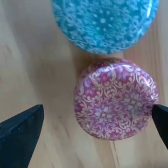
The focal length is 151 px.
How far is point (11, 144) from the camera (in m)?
0.067
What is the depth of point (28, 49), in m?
0.131
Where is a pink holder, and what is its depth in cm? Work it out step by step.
Position in the image: (116, 99)
Edge pixels: (97, 137), (131, 61)
Size in pixels = sqrt((131 - 97)**2 + (137 - 61)**2) = 83 px
Actual size ~ 6.3 cm
Distance from the camera = focal length * actual size / size in pixels = 151 * 6.3 / 83 = 11.5 cm
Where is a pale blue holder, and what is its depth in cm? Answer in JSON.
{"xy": [103, 21], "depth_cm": 8.5}
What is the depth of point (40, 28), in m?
0.126
